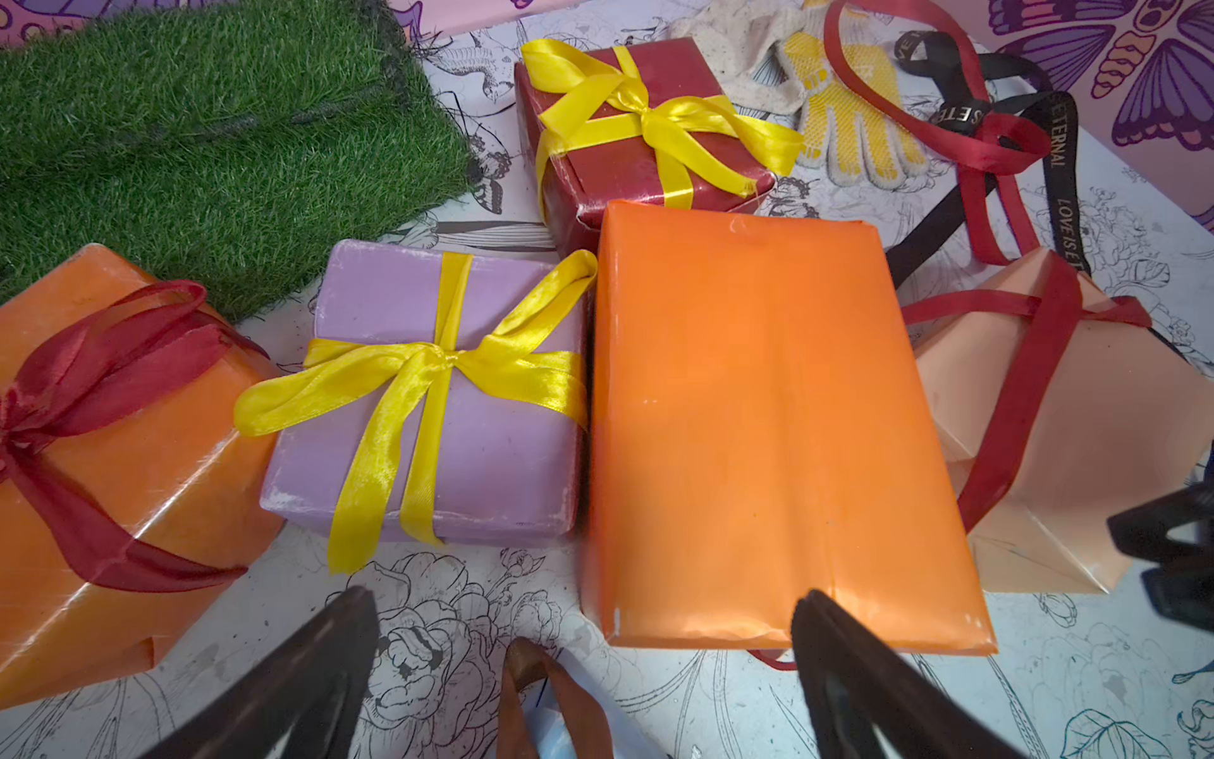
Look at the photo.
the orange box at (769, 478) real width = 140 millimetres.
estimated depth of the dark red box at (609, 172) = 257 millimetres.
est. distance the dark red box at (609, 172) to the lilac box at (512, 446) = 165 millimetres.
